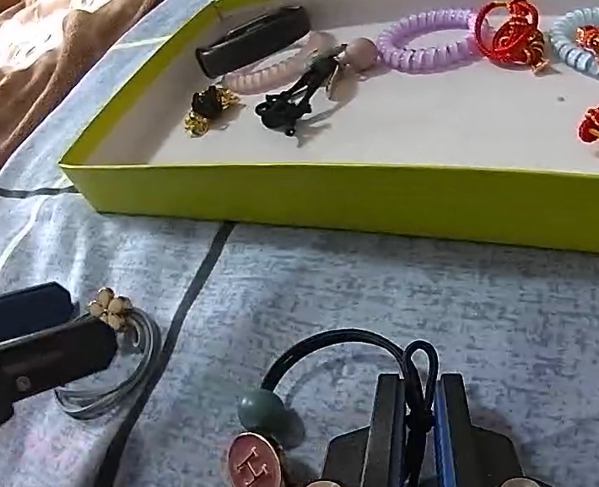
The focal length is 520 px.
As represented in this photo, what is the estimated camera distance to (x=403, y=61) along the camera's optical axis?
0.213m

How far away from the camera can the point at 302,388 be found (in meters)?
0.143

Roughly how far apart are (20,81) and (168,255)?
703 millimetres

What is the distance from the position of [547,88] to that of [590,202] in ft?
0.275

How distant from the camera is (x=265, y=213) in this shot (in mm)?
182

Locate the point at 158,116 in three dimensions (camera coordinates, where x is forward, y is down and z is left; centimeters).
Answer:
(27.8, -6.9, 8.1)

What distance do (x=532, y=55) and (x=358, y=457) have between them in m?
0.170

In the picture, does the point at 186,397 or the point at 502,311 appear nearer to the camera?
the point at 502,311

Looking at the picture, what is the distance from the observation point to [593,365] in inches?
4.39

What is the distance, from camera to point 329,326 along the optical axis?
5.98 inches

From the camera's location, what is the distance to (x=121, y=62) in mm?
386

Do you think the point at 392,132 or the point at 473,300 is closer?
the point at 473,300

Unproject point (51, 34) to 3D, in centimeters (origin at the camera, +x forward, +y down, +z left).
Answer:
(95.1, -43.3, 54.6)

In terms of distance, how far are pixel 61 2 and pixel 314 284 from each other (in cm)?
129.7

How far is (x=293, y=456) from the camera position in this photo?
131 millimetres

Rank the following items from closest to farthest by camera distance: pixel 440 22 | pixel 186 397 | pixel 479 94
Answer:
1. pixel 186 397
2. pixel 479 94
3. pixel 440 22

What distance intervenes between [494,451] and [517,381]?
1.46 inches

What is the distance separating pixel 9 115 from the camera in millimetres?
653

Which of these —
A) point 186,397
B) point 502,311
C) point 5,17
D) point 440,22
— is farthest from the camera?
point 5,17

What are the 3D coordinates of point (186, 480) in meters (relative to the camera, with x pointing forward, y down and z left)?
(0.139, 0.068, 0.036)

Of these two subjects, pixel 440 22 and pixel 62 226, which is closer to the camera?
pixel 440 22

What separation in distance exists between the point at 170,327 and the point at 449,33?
180 millimetres

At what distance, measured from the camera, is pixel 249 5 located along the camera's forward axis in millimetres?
291
